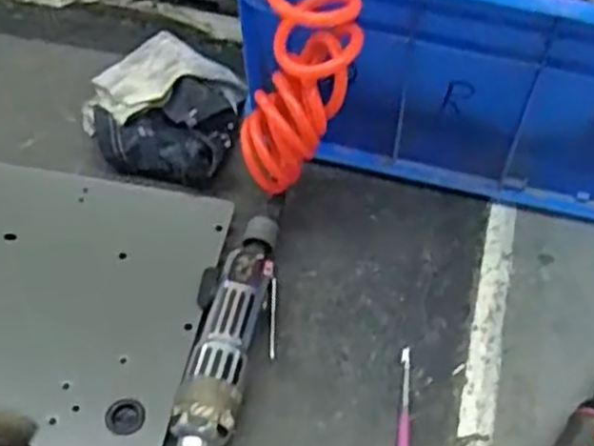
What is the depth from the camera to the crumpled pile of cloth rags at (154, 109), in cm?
62.2
